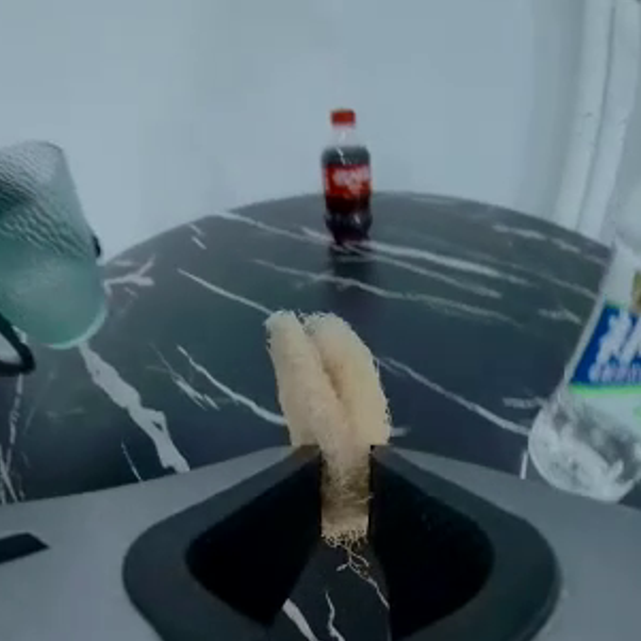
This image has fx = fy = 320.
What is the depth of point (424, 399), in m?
0.213
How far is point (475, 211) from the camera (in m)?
0.501
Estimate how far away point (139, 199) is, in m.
0.701
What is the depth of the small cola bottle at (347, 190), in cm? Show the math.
Physical size ≈ 16.1 cm
Edges: (342, 109), (351, 243)
Size in pixels = √((351 − 342)² + (243 − 109)²) = 134 px
Depth = focal length × physical size / size in pixels = 320 × 16.1 / 134 = 38.4 cm
